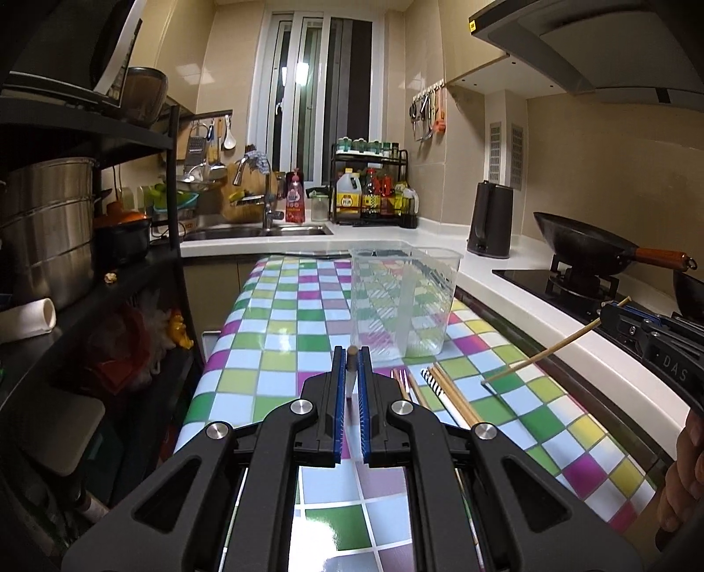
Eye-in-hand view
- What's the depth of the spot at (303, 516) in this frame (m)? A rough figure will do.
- approximately 0.16 meters
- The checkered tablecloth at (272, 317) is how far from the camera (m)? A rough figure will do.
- approximately 0.48 meters
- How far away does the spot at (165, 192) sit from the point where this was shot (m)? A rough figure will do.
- approximately 0.99 meters
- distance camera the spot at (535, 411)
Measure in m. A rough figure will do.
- approximately 0.26 meters
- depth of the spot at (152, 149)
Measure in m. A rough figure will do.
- approximately 0.57 meters
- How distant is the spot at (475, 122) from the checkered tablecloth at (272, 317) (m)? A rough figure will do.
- approximately 1.18 meters
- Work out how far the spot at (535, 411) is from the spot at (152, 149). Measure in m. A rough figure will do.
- approximately 1.05 meters
